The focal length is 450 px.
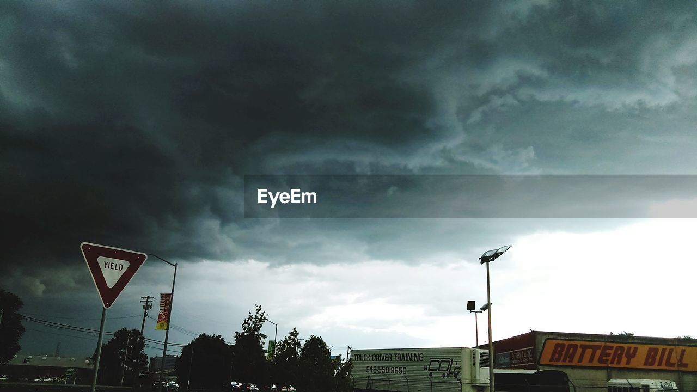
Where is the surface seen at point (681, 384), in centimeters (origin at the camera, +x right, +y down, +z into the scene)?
(3404, 1923, 4650)

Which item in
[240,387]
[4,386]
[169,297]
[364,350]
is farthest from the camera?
[240,387]

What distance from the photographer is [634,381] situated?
125ft

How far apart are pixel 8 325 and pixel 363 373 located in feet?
200

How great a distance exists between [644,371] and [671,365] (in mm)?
3026

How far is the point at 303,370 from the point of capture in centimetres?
3384

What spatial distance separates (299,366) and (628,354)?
34.9 metres

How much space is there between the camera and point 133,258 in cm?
623

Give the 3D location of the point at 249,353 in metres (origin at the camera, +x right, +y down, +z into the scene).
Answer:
(-14.51, 22.95, 66.44)

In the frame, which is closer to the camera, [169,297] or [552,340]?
[169,297]

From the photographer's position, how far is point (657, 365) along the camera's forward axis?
4684 cm

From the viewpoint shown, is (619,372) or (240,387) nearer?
(619,372)

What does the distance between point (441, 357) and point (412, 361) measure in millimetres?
3827

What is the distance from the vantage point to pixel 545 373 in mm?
37000

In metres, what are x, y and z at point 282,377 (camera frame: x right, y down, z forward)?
(-7.97, 21.87, 54.78)

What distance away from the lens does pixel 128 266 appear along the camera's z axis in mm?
6164

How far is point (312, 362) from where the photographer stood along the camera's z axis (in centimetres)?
3547

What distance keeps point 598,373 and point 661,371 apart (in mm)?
6634

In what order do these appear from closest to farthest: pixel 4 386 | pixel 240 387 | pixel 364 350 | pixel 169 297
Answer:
pixel 169 297 < pixel 364 350 < pixel 4 386 < pixel 240 387

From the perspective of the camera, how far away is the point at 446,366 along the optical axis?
34.7 meters

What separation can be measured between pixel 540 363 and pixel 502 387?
9953 mm

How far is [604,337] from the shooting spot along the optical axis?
47344 millimetres

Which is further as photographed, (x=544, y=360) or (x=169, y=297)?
(x=544, y=360)
